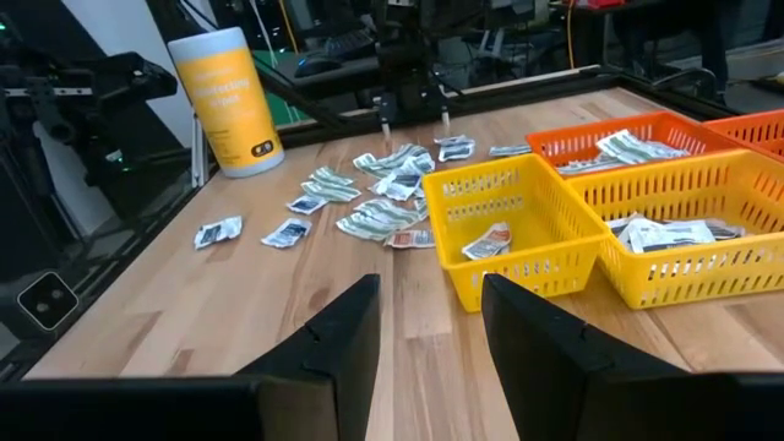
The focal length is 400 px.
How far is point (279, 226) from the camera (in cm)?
47.5
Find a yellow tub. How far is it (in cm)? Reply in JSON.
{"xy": [227, 101], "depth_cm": 58.7}
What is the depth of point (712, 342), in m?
0.238
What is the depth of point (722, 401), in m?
0.037
